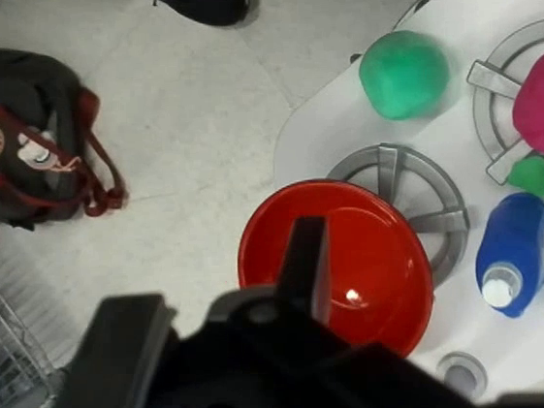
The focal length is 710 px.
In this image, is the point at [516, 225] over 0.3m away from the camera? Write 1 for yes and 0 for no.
1
